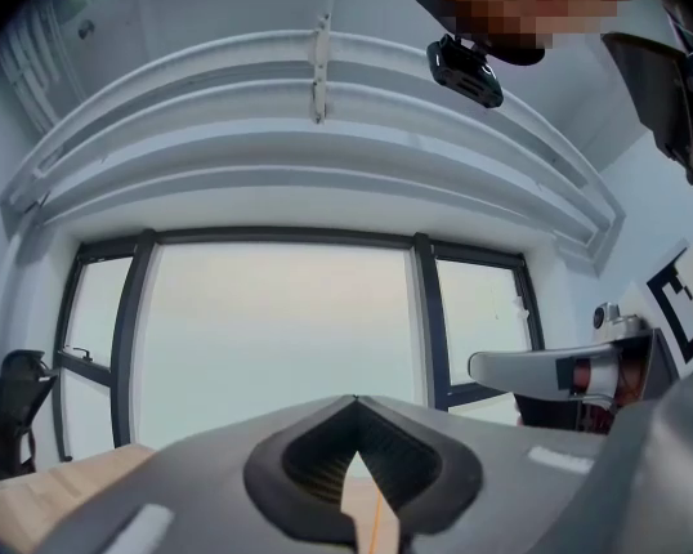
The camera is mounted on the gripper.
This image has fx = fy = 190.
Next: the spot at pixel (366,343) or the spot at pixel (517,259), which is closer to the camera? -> the spot at pixel (366,343)
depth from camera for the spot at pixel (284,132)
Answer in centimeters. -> approx. 73.3 cm
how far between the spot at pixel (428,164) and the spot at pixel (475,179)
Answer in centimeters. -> approx. 30.1 cm
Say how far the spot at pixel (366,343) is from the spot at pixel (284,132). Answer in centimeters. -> approx. 101.6 cm
